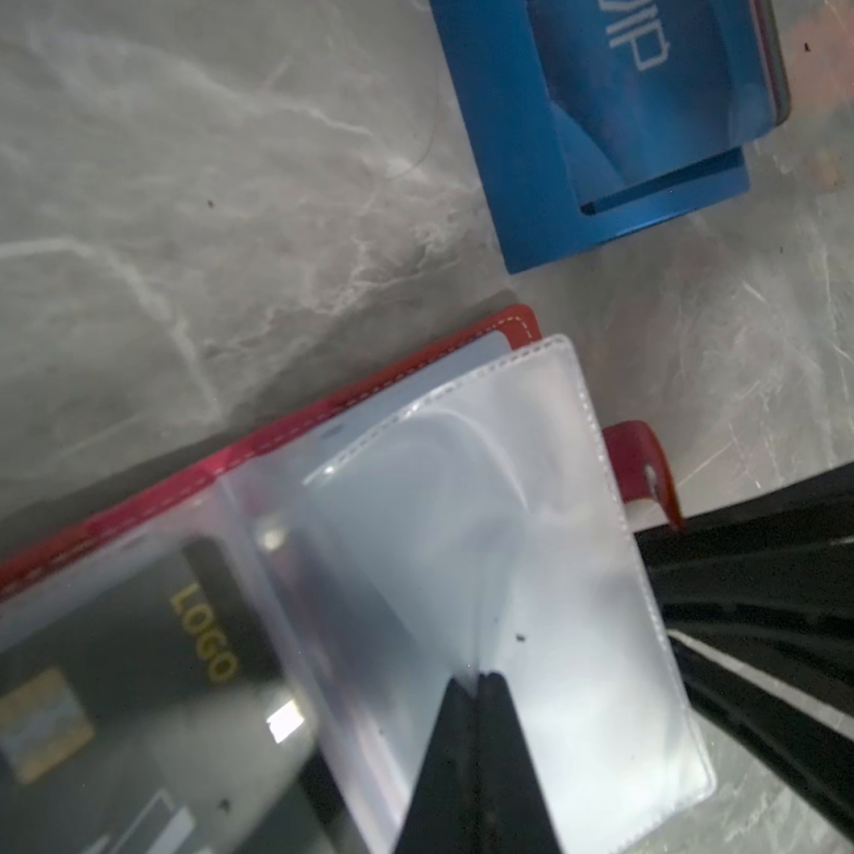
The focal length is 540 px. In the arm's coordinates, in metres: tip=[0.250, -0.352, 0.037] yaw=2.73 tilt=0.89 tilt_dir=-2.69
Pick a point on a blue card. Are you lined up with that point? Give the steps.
Blue card: pixel (643, 33)
Going straight down, the gripper lands at: (401, 670)
Error right in the picture ≈ 0.035 m
Error up in the picture ≈ 0.131 m
Picture right, in the arm's axes = (cos(yaw), sin(yaw)) = (cos(2.73), sin(2.73)) = (-0.916, 0.400)
Picture up, in the arm's axes = (-sin(yaw), cos(yaw)) = (-0.400, -0.916)
Move = error right × picture right + error up × picture up = 0.035 × (-0.916, 0.400) + 0.131 × (-0.400, -0.916) = (-0.084, -0.106) m
Goal = tip + move = (0.250, -0.352) + (-0.084, -0.106) = (0.166, -0.458) m
Distance to move = √((-0.084)² + (-0.106)²) = 0.135 m
Lined up (within 0.02 m)? 0.135 ≥ 0.02, so no
